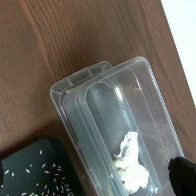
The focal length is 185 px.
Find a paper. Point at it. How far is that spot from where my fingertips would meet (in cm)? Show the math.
Where the fingertips would meet: pixel (84, 167), depth ≈ 9.5 cm
Paper: pixel (133, 163), depth ≈ 35.2 cm
Forward = object depth - fingertip depth = 35.2 - 9.5 = 25.7 cm
Right of the fingertips ≈ 9.1 cm
Down from the fingertips ≈ 8.5 cm
Distance = sqrt(forward^2 + right^2 + down^2) = sqrt(25.7^2 + 9.1^2 + 8.5^2) = 28.6 cm
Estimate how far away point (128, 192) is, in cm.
35.8
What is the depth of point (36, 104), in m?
0.308
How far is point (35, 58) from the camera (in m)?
0.312
